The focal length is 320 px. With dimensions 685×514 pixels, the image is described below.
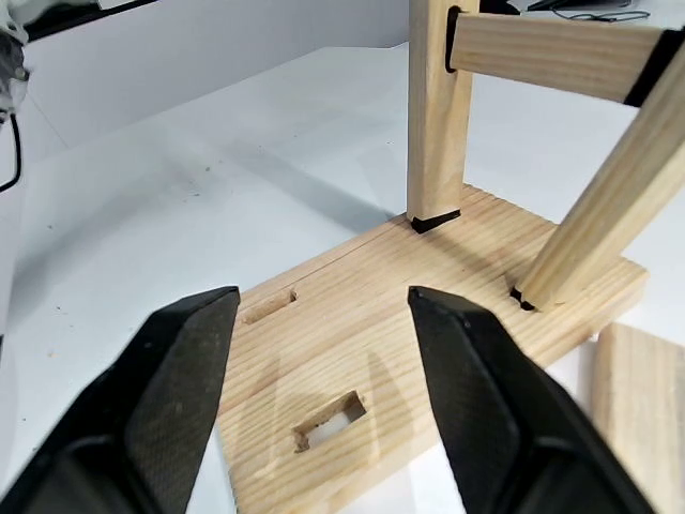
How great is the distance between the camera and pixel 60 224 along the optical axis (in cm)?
42.0

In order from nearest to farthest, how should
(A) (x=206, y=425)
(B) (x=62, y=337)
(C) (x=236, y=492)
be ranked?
(A) (x=206, y=425) < (C) (x=236, y=492) < (B) (x=62, y=337)

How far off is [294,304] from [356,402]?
0.074 metres

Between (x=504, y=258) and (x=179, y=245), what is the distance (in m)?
0.295

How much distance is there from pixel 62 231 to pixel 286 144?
305 millimetres

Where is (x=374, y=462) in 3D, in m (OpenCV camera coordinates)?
(0.016, 0.077, 0.135)

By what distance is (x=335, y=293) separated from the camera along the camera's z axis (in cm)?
20.7

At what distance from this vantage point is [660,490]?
0.109m

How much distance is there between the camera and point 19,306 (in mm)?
314

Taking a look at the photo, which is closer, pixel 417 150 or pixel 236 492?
pixel 236 492

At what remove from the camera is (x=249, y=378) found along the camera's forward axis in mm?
176

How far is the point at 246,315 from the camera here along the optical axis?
0.694 feet

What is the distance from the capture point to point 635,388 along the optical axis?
13.5 centimetres

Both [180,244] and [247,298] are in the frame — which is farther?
[180,244]

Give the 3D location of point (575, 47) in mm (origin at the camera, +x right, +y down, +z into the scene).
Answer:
(89, -85, 120)

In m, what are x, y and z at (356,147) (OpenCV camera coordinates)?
(0.025, -0.161, 0.408)

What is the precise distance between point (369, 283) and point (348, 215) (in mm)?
118

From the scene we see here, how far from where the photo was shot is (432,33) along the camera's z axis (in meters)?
0.159

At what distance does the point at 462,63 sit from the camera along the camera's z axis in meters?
0.161

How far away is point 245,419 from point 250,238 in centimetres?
19.1

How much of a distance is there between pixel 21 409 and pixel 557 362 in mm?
345

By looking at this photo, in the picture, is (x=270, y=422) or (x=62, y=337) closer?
(x=270, y=422)

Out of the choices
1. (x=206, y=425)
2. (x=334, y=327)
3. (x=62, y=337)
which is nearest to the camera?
(x=206, y=425)
